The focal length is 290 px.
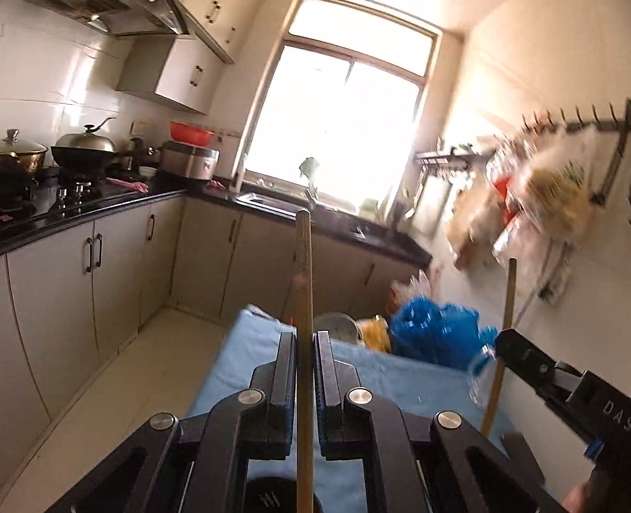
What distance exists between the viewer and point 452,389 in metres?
0.591

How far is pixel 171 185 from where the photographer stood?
1380 millimetres

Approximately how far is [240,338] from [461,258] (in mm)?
990

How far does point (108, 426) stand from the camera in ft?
2.458

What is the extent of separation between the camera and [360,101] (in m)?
1.892

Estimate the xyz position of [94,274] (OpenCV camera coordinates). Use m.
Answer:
(-0.801, 0.056, 0.818)

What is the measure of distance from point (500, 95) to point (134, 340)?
2.317 metres

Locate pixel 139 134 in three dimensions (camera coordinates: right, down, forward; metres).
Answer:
(-1.135, -0.806, 1.495)

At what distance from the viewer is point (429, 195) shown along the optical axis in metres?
1.705

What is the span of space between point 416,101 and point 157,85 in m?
1.772

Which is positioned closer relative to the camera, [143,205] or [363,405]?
[363,405]

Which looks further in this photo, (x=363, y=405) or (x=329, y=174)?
(x=329, y=174)

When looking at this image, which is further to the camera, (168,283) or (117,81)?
(168,283)

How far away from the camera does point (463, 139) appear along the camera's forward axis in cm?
147.5

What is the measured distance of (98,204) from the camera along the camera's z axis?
2.613ft

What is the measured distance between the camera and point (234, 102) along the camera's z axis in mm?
1807

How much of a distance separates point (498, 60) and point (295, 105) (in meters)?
1.449
